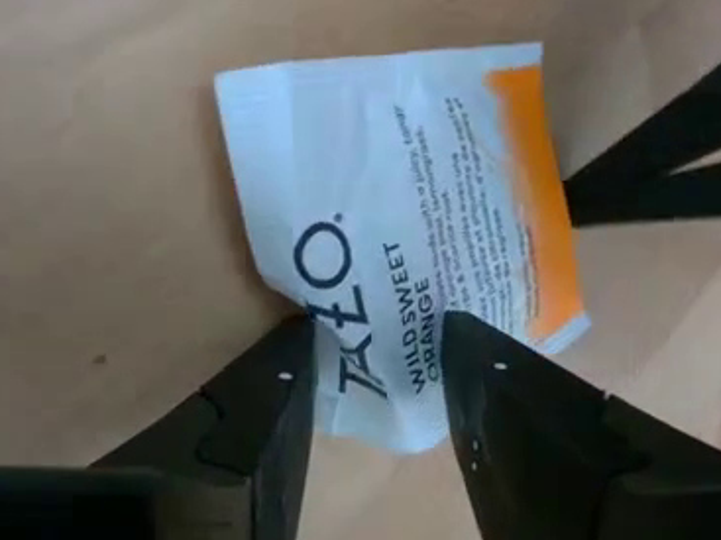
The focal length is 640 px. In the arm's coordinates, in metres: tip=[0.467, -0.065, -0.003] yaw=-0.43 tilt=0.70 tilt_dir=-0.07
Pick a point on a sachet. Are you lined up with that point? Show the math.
Sachet: at (411, 240)
Going straight down, the gripper lands at: (357, 337)
Error right in the image ≈ -0.001 m
Error up in the image ≈ 0.018 m
Image right, in the arm's axes = (cos(yaw), sin(yaw)) = (cos(-0.43), sin(-0.43)) = (0.909, -0.417)
Image up, in the arm's axes = (-sin(yaw), cos(yaw)) = (0.417, 0.909)
Move = error right × image right + error up × image up = -0.001 × (0.909, -0.417) + 0.018 × (0.417, 0.909) = (0.007, 0.017) m
Goal = tip + move = (0.467, -0.065) + (0.007, 0.017) = (0.474, -0.048) m
Distance to move = √(0.007² + 0.017²) = 0.018 m
Lined up (within 0.02 m)? 0.018 < 0.02, so yes
